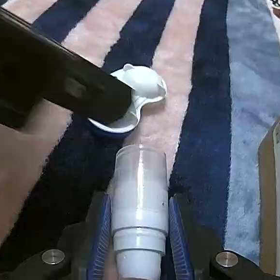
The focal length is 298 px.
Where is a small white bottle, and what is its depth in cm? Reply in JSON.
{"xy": [139, 212], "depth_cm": 10.2}
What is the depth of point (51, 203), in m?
0.126
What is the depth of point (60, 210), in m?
0.125
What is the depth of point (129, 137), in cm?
16.3
